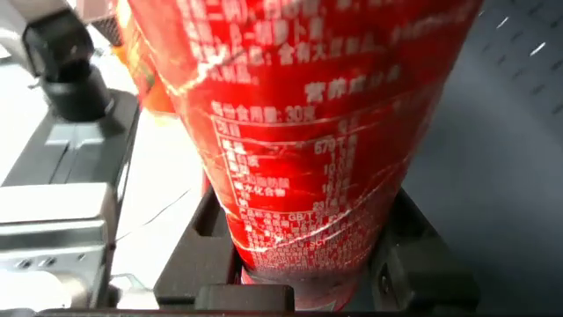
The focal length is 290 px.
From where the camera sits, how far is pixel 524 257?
0.194 metres

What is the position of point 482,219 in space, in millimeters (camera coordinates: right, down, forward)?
(151, 46, 213)

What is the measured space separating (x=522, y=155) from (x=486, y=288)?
12.9 centimetres

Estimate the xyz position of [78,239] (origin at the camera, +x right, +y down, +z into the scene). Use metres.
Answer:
(-0.251, 0.101, 0.357)

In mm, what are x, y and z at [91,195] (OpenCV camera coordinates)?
(-249, 50, 376)

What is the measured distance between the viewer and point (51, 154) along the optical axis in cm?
41.7

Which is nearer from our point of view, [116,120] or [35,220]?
[35,220]

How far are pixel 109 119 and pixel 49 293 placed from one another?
267mm

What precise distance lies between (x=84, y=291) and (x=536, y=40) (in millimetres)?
520

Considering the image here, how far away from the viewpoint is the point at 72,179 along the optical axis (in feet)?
1.302

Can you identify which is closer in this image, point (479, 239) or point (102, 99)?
point (479, 239)

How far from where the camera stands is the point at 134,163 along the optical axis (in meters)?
0.475

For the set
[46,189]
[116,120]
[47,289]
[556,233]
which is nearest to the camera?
[556,233]

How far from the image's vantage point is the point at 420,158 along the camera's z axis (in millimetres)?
254

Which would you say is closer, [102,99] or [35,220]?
[35,220]

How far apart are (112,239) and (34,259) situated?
0.264ft

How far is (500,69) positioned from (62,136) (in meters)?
0.577

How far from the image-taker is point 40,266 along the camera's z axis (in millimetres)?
335

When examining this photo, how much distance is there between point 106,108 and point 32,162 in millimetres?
126

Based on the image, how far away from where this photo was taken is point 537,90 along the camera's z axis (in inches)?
10.15

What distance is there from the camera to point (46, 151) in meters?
0.419

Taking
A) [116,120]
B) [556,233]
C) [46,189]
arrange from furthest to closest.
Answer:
[116,120] > [46,189] > [556,233]

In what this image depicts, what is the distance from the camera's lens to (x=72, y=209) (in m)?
0.361
